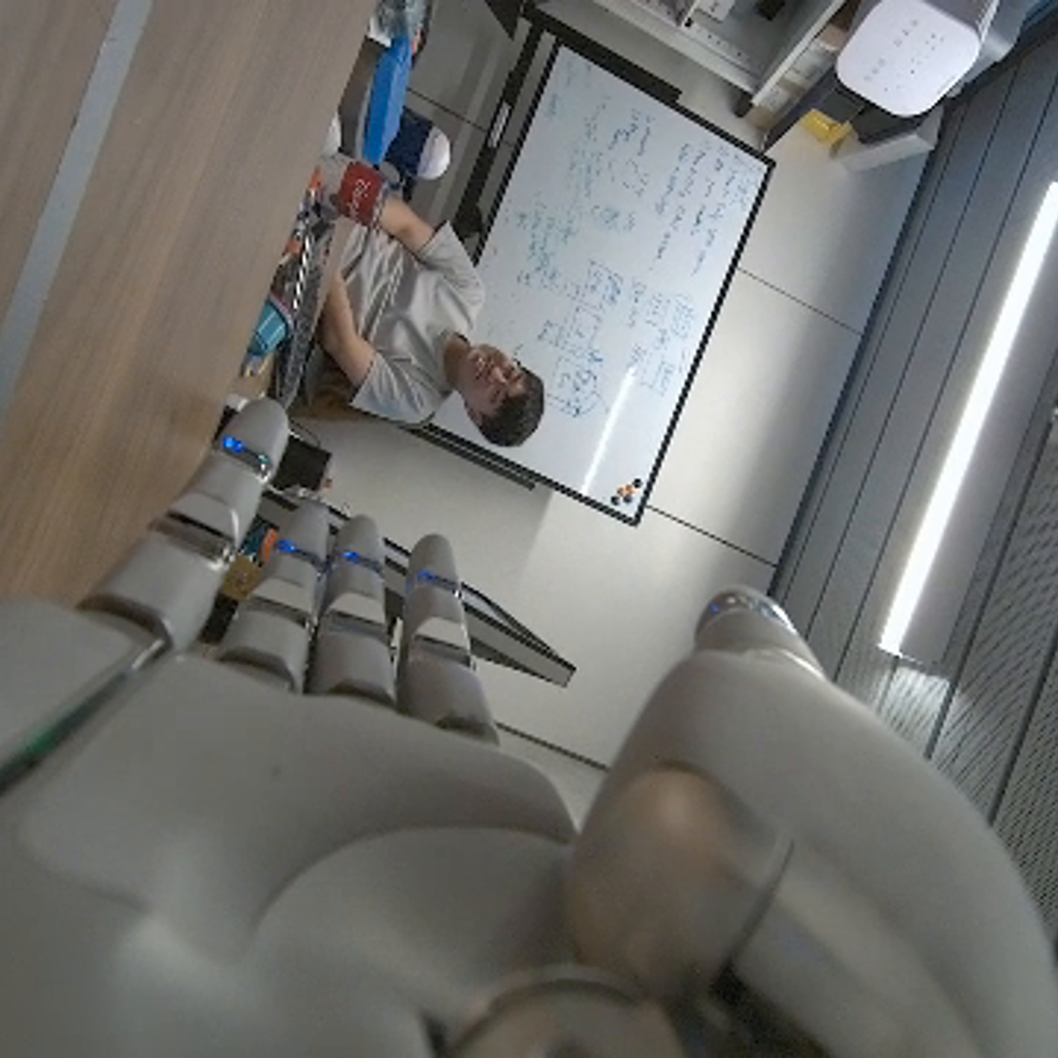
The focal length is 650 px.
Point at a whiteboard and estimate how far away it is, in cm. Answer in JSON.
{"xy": [633, 186], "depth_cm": 195.1}
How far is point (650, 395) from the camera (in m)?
1.979
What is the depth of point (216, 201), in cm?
35.3
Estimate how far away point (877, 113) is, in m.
2.153
